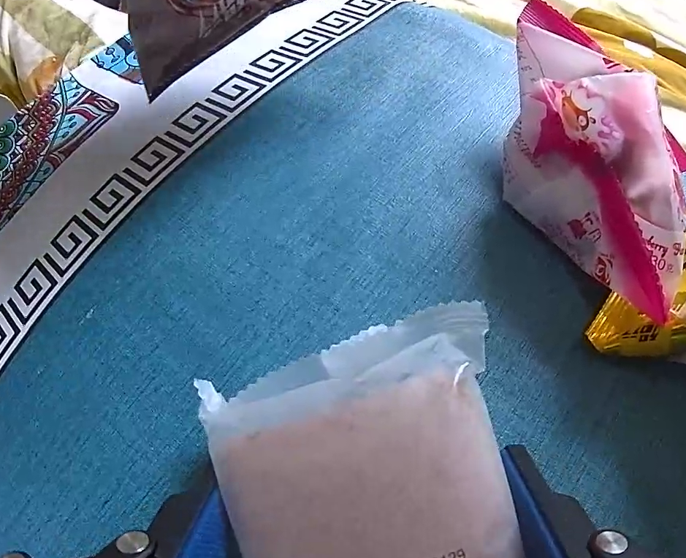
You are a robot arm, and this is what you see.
depth from camera for the pink packet near column 594, row 167
a. 0.342 m
b. 0.199 m
c. 0.115 m

c

Tell me which of the pale pink pouch near column 375, row 533 and the teal mat near column 310, row 219 sits nearer to the lens.
a. the pale pink pouch
b. the teal mat

a

the point at column 42, row 44 further from lens than the point at column 357, row 254
a. Yes
b. No

a

What depth would a depth sensor at the camera report for the point at column 133, row 442?
a. 0.113 m
b. 0.176 m
c. 0.276 m

a

